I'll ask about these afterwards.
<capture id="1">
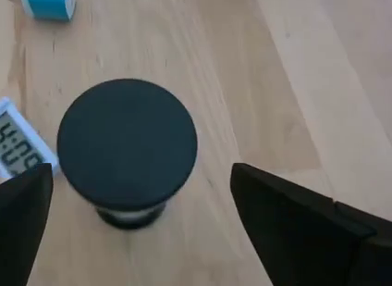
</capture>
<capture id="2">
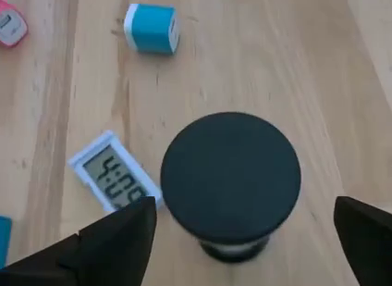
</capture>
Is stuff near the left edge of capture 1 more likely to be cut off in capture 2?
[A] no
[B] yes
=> [A]
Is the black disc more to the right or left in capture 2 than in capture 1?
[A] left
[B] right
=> [B]
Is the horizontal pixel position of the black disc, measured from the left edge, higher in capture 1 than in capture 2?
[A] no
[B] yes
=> [A]
